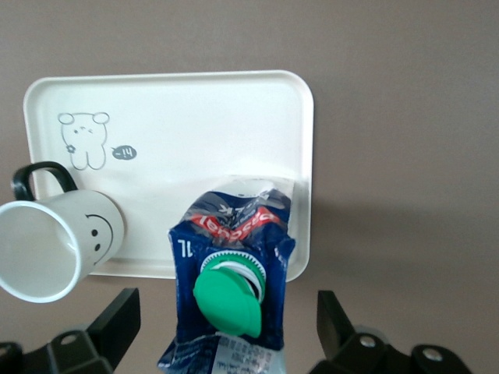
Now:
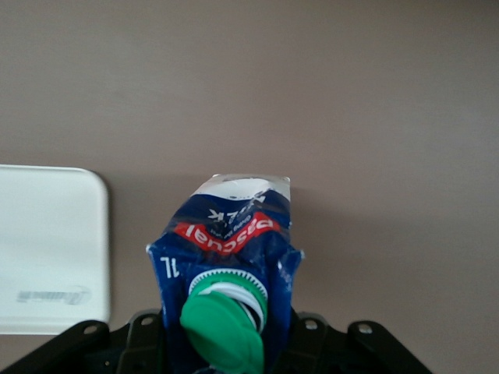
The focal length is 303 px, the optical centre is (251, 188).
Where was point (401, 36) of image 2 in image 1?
out of view
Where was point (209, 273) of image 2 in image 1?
moved
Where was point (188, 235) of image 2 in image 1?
moved
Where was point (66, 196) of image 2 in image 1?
[260, 109]
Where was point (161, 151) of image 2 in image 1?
[381, 41]
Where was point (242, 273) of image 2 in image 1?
moved
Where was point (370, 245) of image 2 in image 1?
out of view
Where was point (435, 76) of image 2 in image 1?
out of view
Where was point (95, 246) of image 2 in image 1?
[296, 170]
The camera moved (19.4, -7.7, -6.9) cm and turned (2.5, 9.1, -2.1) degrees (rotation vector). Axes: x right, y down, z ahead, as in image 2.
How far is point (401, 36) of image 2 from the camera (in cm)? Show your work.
Match in image 1: out of view, so can't triangulate
Depth ≈ 36.8 cm
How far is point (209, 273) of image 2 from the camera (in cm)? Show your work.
Match in image 1: it moved, so can't triangulate
Depth ≈ 11.0 cm
